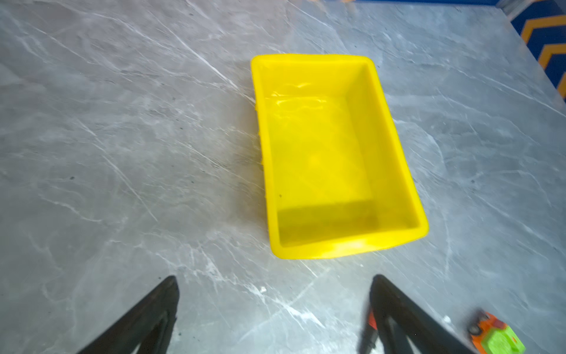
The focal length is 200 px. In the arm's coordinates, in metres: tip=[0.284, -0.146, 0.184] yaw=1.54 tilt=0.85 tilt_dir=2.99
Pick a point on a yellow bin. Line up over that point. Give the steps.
Yellow bin: at (345, 207)
Where the gripper would land: (257, 268)
Error right in the picture ≈ 0.125 m
Error up in the picture ≈ 0.077 m
Picture right, in the arm's axes = (cos(yaw), sin(yaw)) = (cos(1.54), sin(1.54)) = (0.031, 1.000)
Picture up, in the arm's axes = (-sin(yaw), cos(yaw)) = (-1.000, 0.031)
Move = error right × picture right + error up × picture up = 0.125 × (0.031, 1.000) + 0.077 × (-1.000, 0.031) = (-0.073, 0.127) m
Goal = tip + move = (0.284, -0.146) + (-0.073, 0.127) = (0.211, -0.019) m
Distance to move = √((-0.073)² + 0.127²) = 0.146 m
Lined up before the move (within 0.02 m)? 0.146 ≥ 0.02, so no
